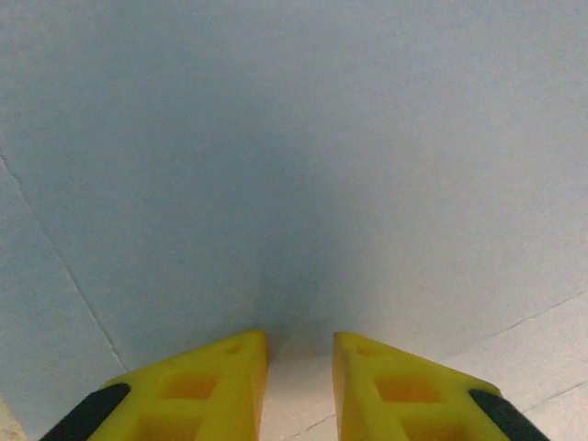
which one closer to camera, pixel [58, 47] or pixel [447, 194]?
Answer: pixel [58, 47]
Can you tell if pixel [224, 211] is more than 4 cm away from the camera?
Answer: yes
Looking at this photo, what's the depth of pixel [552, 139]?
Answer: approximately 10.5 cm
How far into the scene is pixel [340, 18], counting from the camera?
Answer: approximately 8.8 cm
is the camera less than 5 cm away from pixel [223, 200]
Answer: no
4 cm — is pixel [313, 276] closer than that to the camera?
Answer: no
Checking: how far is pixel [552, 139] from pixel [313, 276]?
Answer: approximately 8.2 cm
